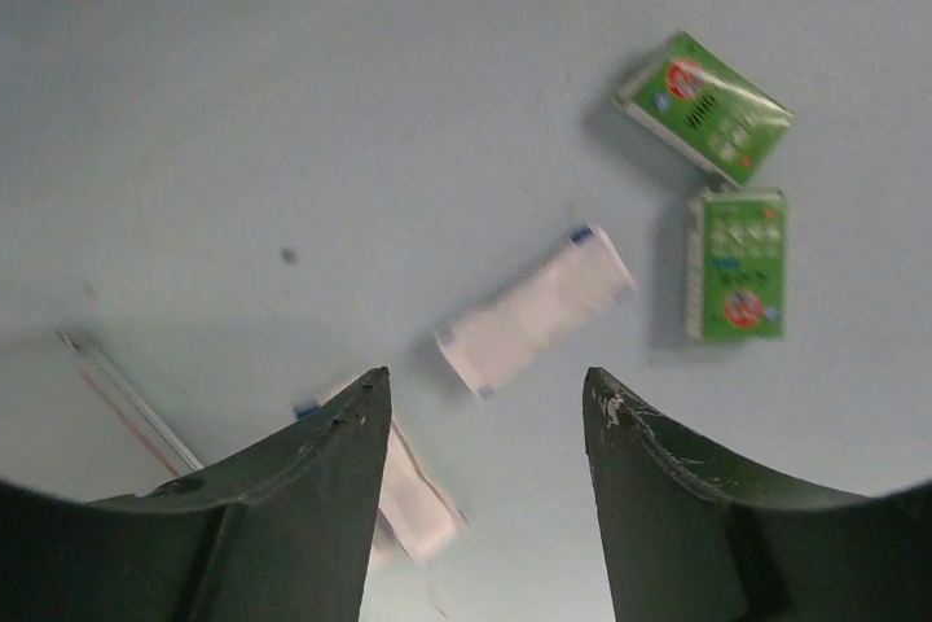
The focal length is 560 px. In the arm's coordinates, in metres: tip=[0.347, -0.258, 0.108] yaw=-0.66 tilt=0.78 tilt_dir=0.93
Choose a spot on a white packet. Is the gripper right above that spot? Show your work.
White packet: at (492, 342)
Going straight down, the gripper lands at: (492, 337)
Error right in the image ≈ 0.000 m
Error up in the image ≈ -0.002 m
Image right, in the arm's axes = (cos(yaw), sin(yaw)) = (cos(-0.66), sin(-0.66)) = (0.790, -0.613)
Image up, in the arm's axes = (-sin(yaw), cos(yaw)) = (0.613, 0.790)
Move = error right × image right + error up × image up = 0.000 × (0.790, -0.613) + (-0.002) × (0.613, 0.790) = (-0.001, -0.002) m
New position = tip + move = (0.347, -0.258) + (-0.001, -0.002) = (0.346, -0.260) m
Distance to move = √((-0.001)² + (-0.002)²) = 0.002 m
Lined up (within 0.02 m)? 0.002 < 0.02, so yes
